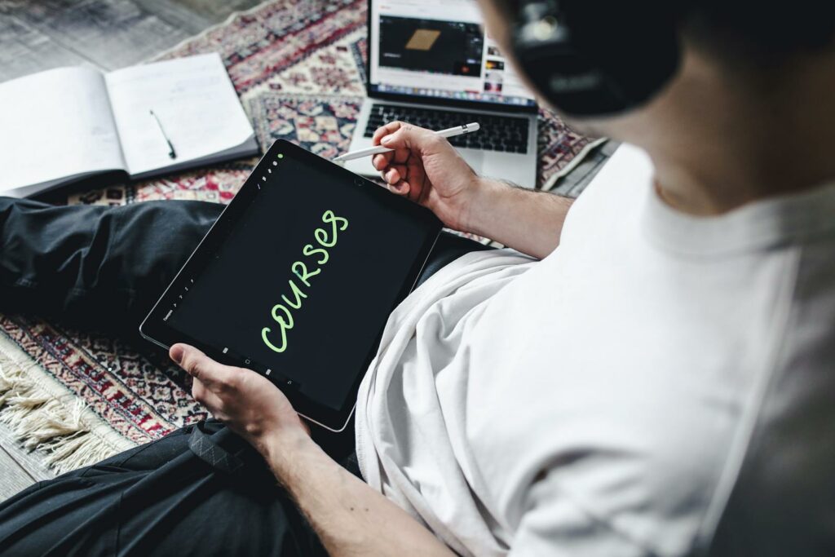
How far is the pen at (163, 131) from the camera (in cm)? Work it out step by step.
Edge pixels: (152, 109), (175, 159)
Real size parallel to the image plane ≈ 11.9 cm
Size in pixels = √((175 - 152)² + (159 - 109)²) = 55 px
Focal length ≈ 610 px
Depth = focal length · real size / size in pixels = 610 · 11.9 / 55 = 132.0 cm
